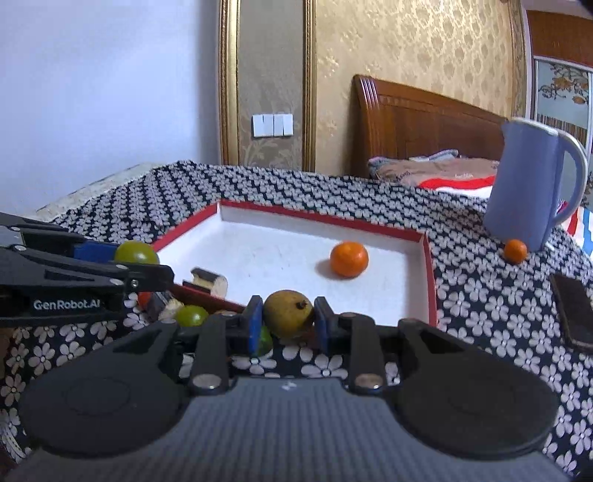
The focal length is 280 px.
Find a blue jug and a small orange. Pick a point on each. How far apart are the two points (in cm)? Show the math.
Blue jug: at (523, 196), depth ≈ 35.6 cm
Small orange: at (348, 258), depth ≈ 30.3 cm
Difference across the image ≈ 36.6 cm
Depth difference = 35.6 - 30.3 = 5.3 cm
Total distance = √(difference across the image² + depth difference²) = √(36.6² + 5.3²) = 37.0 cm
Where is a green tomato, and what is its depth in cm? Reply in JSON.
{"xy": [130, 251], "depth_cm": 17.1}
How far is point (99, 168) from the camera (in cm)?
87.8
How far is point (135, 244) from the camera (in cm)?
17.7
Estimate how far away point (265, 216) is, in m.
0.417
